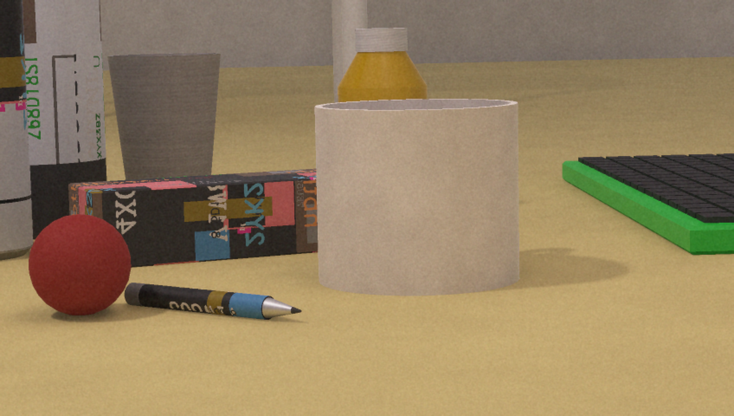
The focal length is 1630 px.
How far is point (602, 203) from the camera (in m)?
0.986
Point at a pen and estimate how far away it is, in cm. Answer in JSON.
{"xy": [207, 301], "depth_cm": 63.6}
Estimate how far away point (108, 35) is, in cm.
395.0
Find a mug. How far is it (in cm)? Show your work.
Pixel: (417, 196)
Endpoints: (316, 198), (517, 196)
Apparent size = √((517 − 316)² + (198 − 196)²) = 201 px
Physical size ≈ 8.6 cm
Distance = focal length × physical size / apparent size = 1630 × 8.6 / 201 = 69.7 cm
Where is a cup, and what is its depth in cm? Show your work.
Pixel: (165, 113)
Endpoints: (117, 117), (215, 112)
Apparent size = √((215 − 117)² + (117 − 112)²) = 98 px
Physical size ≈ 5.9 cm
Distance = focal length × physical size / apparent size = 1630 × 5.9 / 98 = 98.1 cm
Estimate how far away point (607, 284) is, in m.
0.691
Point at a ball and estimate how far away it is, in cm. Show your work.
Pixel: (80, 264)
Endpoints: (28, 264), (130, 264)
Apparent size = 130 − 28 = 102 px
Physical size ≈ 3.9 cm
Distance = focal length × physical size / apparent size = 1630 × 3.9 / 102 = 62.3 cm
